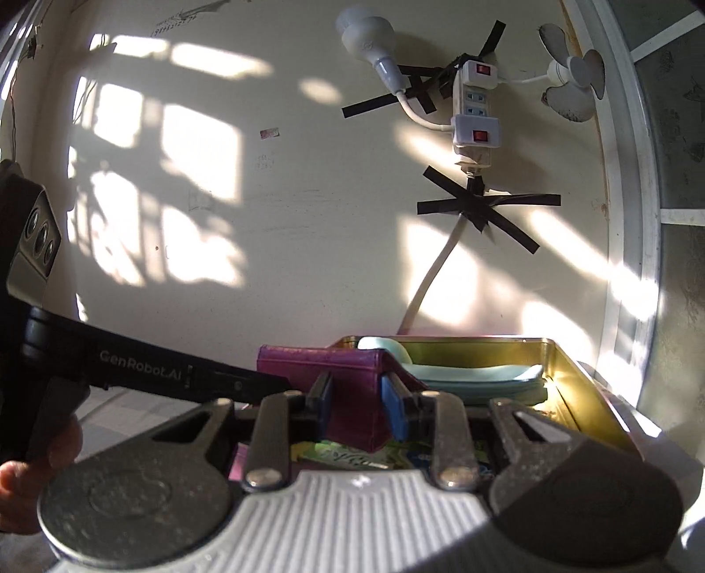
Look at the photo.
Is it the case that the small white fan at <573, 83> is closer to the camera than the power strip at <474, 115>?
Answer: yes
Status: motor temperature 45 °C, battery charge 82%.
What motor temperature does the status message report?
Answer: 45 °C
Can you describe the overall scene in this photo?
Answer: A dark gripper holds a purple item in front of an open gold-coloured container with several things inside. Behind it is a pale wall with patches of sunlight and some electrical fittings held up with black tape. Another black device reaches in from the left, with part of a hand below it.
How far away does the spot at pixel <589, 344> sit from the point where this was shot?
Answer: around 47.0 cm
In terms of distance to the camera, which is greater: the tin at <568, 378> or the spot at pixel <231, 66>?
Answer: the spot at pixel <231, 66>
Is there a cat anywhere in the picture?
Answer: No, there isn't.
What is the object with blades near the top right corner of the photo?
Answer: It is a small fan.
